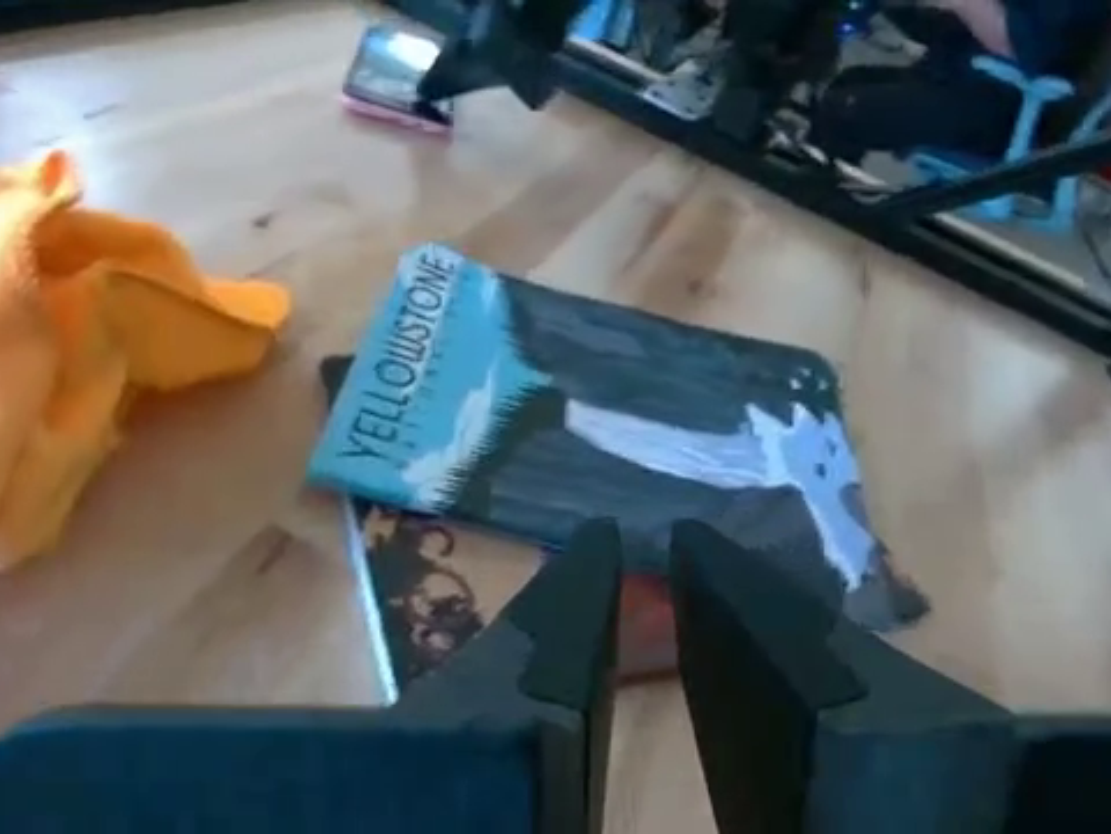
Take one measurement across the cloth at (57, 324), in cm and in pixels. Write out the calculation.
Actual size ≈ 11.3 cm
Edges: (57, 151), (57, 540)
Apparent size = 540 − 151 = 389 px
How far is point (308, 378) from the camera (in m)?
0.293
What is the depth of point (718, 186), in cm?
62.0
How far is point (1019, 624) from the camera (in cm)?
33.3
